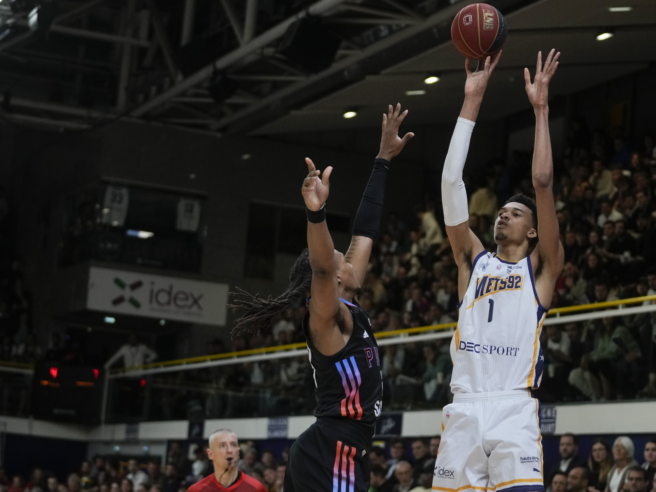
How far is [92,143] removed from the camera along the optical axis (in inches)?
861

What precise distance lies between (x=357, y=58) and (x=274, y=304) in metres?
11.5

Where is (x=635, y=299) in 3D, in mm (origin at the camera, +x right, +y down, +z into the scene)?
(2898, 507, 9762)

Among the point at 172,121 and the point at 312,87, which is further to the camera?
the point at 172,121

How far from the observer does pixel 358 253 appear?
5.44m

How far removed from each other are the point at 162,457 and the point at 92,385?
2885 mm

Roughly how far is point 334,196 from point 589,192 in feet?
29.7

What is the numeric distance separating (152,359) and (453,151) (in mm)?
16448

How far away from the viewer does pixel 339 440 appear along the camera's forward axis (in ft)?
15.9

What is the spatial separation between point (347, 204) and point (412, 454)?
36.1ft

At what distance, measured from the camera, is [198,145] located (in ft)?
72.3

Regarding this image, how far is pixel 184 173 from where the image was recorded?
21882 millimetres

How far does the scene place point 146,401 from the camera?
18.3m

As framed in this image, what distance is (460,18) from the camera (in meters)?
5.45

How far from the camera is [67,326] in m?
22.9

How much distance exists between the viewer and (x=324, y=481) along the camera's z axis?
4.78m

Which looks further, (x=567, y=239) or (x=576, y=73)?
(x=576, y=73)

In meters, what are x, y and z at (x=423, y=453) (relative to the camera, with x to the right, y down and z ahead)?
(1.04, 2.26, 11.32)

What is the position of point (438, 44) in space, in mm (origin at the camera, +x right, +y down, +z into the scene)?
(1527, -2782, 14311)

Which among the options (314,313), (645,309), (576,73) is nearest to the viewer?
(314,313)

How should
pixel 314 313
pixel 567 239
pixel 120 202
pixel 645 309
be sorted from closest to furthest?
pixel 314 313
pixel 645 309
pixel 567 239
pixel 120 202

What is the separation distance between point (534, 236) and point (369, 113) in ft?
47.5

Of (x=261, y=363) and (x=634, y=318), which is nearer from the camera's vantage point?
(x=634, y=318)
